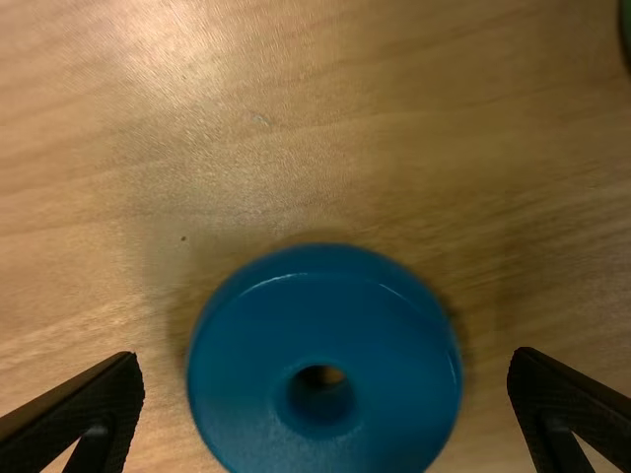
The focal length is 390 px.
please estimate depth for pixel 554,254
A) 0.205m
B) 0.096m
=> B
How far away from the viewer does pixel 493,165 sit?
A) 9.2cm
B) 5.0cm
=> A
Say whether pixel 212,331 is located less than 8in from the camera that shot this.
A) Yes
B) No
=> A
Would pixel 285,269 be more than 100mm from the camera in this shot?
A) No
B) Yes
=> A
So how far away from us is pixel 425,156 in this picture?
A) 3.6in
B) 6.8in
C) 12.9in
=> A
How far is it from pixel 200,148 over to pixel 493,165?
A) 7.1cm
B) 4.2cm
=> A
